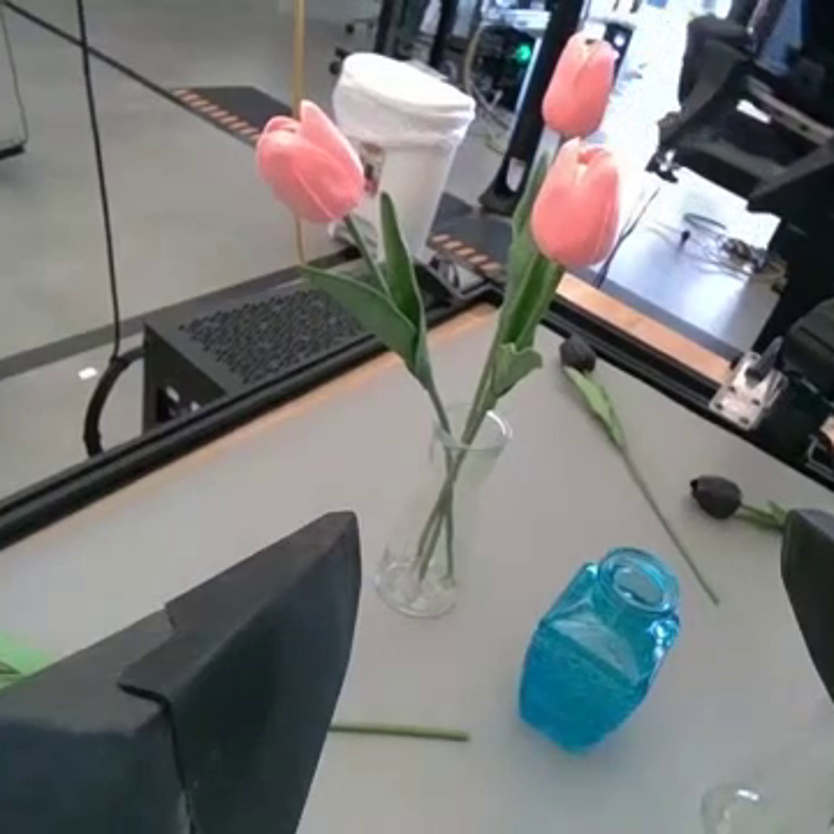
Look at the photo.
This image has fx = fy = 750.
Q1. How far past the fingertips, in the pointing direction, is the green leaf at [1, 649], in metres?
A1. Roughly 0.222 metres ahead of the tips.

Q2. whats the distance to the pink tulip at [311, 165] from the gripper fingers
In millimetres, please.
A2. The pink tulip at [311, 165] is 222 millimetres away.

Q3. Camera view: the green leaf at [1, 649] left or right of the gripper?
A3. Looks like left.

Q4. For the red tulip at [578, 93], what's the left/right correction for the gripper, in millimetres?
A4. 26 millimetres right.

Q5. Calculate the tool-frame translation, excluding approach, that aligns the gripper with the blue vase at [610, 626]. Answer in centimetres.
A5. Move the gripper 4.7 centimetres right and 17.7 centimetres down.

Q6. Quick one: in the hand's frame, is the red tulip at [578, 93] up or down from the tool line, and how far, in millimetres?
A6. The up/down move of the end effector in its own frame that lines it up with the red tulip at [578, 93] is 82 millimetres up.

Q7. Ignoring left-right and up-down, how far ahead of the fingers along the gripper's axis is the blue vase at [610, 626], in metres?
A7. That'd be 0.236 metres.

